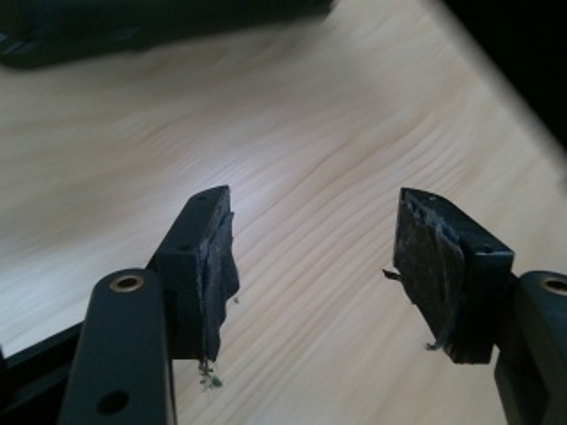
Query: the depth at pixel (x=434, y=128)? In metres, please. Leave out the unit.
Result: 0.34
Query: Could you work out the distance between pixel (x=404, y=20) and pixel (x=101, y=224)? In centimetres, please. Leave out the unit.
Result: 40
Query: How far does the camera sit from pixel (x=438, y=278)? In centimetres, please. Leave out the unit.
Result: 9
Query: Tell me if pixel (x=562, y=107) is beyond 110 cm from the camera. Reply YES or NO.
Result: NO
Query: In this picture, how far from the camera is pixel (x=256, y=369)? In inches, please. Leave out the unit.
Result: 6
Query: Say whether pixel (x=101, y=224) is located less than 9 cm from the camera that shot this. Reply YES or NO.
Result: NO
